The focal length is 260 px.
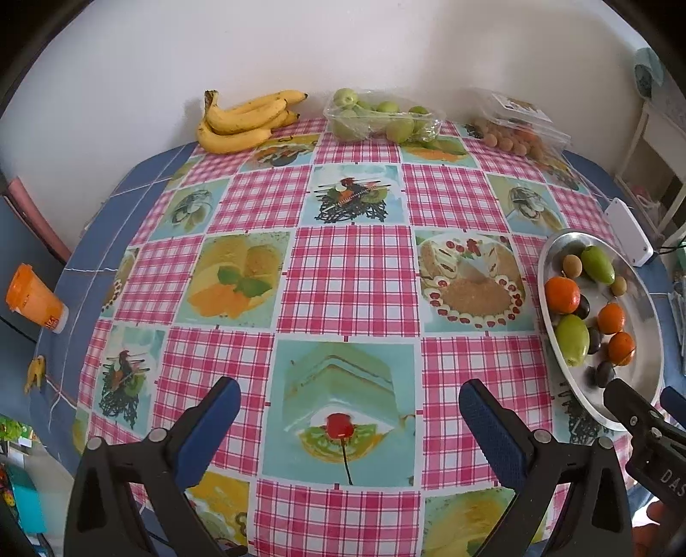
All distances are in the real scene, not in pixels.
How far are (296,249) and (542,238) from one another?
0.290 meters

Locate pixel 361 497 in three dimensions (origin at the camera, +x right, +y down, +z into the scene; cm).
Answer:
(1.0, 13.9, 15.0)

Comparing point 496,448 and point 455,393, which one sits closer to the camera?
point 496,448

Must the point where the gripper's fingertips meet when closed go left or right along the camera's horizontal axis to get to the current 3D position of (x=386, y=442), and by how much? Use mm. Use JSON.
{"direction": "right", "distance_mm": 28}

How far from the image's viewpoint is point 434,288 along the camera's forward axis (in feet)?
0.754

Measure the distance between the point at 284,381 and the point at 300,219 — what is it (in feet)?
0.581

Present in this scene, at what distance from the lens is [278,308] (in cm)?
23.0

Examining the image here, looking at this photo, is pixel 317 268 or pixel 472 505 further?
pixel 317 268

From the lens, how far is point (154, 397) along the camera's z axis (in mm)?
193

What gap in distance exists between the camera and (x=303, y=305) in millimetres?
230

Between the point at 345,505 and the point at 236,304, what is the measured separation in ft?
0.648

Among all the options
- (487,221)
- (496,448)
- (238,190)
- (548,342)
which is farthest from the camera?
(238,190)

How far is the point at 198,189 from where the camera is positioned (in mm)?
339

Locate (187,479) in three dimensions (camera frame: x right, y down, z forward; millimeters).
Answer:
(-48, 54, 55)

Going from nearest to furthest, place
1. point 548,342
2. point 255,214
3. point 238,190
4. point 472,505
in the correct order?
point 472,505
point 548,342
point 255,214
point 238,190

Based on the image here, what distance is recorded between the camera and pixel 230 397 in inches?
3.65

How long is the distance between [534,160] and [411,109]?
23.6 cm

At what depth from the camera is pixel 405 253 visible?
249 millimetres

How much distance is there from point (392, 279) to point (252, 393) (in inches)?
6.14

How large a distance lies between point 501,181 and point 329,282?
286mm

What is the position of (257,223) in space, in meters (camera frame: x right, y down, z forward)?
(-0.104, -0.091, 0.285)

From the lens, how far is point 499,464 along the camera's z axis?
0.065 m

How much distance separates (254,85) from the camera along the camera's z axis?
13.99 inches

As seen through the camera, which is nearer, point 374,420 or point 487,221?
point 374,420

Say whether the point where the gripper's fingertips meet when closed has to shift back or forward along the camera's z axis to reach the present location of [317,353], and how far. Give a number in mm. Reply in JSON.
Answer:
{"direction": "forward", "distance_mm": 78}

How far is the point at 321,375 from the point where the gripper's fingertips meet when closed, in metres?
0.075

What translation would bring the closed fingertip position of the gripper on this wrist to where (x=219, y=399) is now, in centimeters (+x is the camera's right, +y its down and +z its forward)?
(-4.7, 0.1, -4.6)
